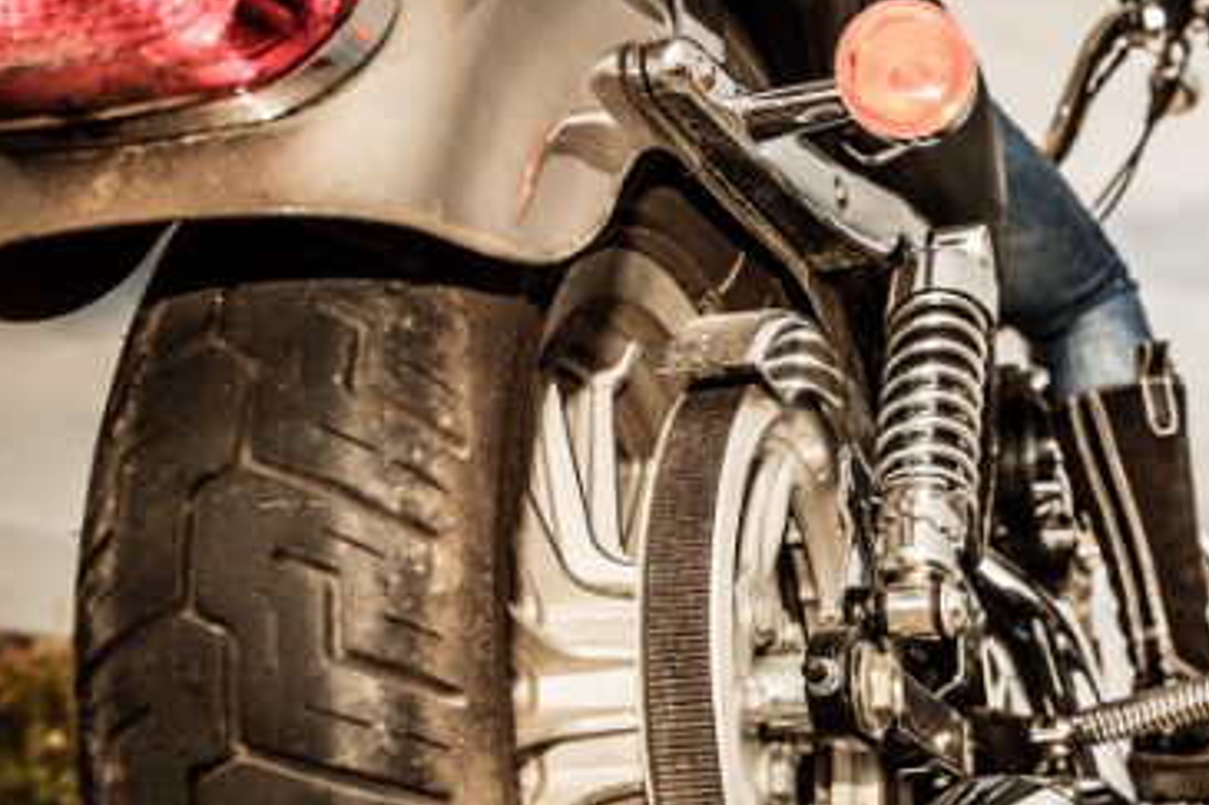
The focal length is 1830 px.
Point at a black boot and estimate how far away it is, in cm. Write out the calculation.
Position in the image: (1154, 554)
Endpoints: (1141, 349), (1197, 800)
Size in the image = sqrt((1197 - 1141)^2 + (800 - 349)^2) = 454 px
Actual size ≈ 36.3 cm
Depth = focal length * actual size / size in the image = 1830 * 36.3 / 454 = 146.3 cm
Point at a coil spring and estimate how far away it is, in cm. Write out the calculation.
Position in the image: (935, 399)
Endpoints: (942, 293), (962, 528)
Size in the image = sqrt((962 - 942)^2 + (528 - 293)^2) = 236 px
Actual size ≈ 13.7 cm
Depth = focal length * actual size / size in the image = 1830 * 13.7 / 236 = 106.2 cm
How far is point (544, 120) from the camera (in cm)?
82.5
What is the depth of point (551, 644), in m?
0.957
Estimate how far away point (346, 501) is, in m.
0.784
